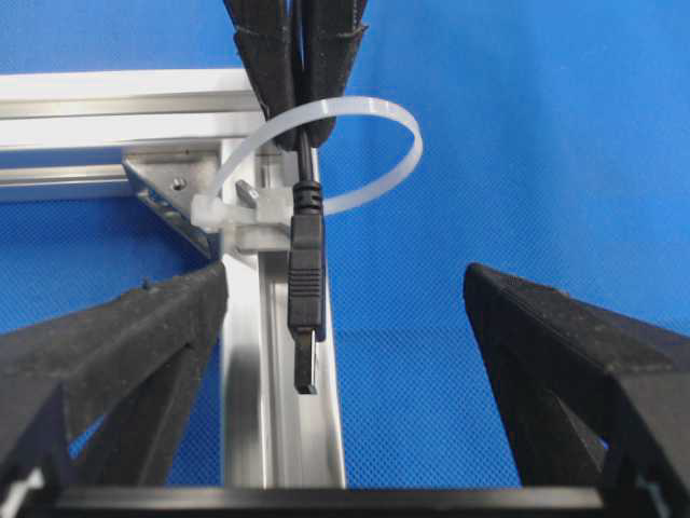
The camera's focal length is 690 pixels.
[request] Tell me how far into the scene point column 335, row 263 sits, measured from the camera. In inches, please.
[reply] 8.7 in
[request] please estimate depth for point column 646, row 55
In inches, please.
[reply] 10.9 in
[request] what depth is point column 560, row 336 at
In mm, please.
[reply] 100 mm
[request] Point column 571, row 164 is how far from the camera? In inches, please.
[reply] 9.7 in
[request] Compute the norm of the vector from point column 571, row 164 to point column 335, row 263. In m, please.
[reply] 0.096 m
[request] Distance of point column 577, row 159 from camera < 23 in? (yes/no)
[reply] Yes
